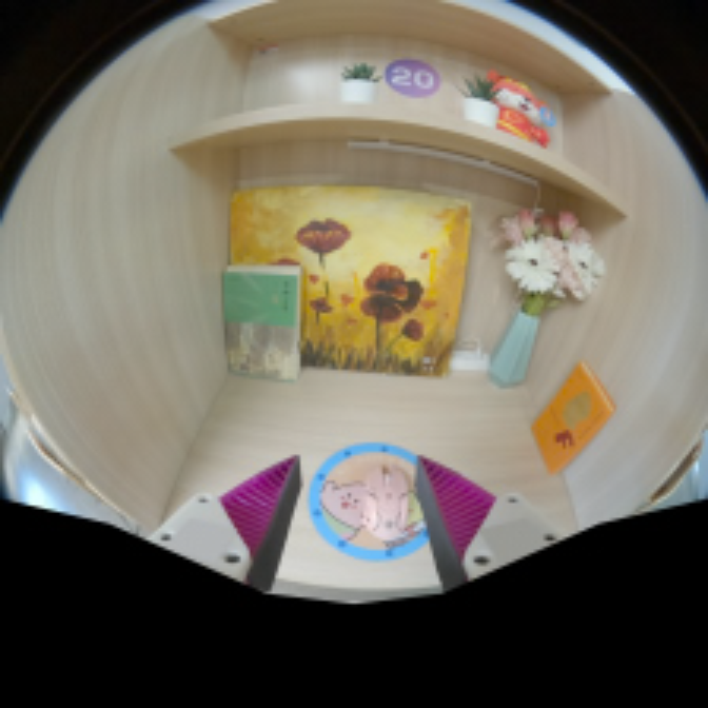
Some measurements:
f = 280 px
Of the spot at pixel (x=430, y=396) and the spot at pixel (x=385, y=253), the spot at pixel (x=385, y=253) is higher.
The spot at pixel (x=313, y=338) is 7.8 centimeters above the shelf.
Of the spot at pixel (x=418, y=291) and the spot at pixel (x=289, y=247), the spot at pixel (x=289, y=247) is higher.
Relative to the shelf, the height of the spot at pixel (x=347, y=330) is 10.3 centimeters.
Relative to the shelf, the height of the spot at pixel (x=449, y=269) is 25.3 centimeters.
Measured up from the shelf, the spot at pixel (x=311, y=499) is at 0.0 centimeters.
